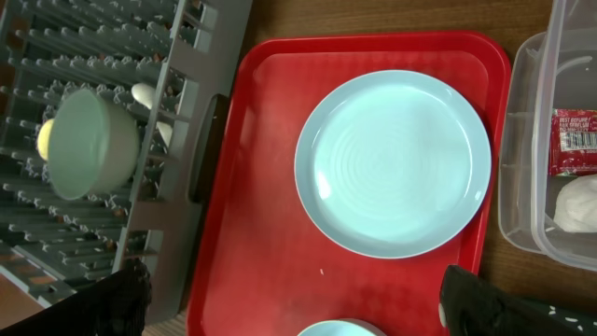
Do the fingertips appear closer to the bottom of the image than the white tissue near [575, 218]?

Yes.

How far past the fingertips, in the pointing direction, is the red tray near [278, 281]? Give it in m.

Counting only the direction the gripper points, the red tray is ahead of the jaw tips by 0.188 m.

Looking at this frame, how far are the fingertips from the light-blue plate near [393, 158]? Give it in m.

From the fingertips, the distance to the light-blue plate near [393, 158] comes to 0.238 m.

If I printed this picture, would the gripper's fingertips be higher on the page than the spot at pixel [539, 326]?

Yes.

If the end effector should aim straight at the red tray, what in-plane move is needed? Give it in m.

Along its own axes, the gripper should go toward the red tray by 0.021 m left and 0.191 m down.

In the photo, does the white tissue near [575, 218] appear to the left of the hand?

No.

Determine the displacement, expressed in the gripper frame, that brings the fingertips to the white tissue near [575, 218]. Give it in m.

Using the gripper's own axes, the move from the fingertips to the white tissue near [575, 218] is 0.202 m right, 0.053 m down and 0.112 m forward.

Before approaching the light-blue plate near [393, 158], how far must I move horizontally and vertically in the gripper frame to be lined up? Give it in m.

The sideways and vertical offset from the gripper's axis to the light-blue plate near [393, 158] is 0.097 m right and 0.048 m down.

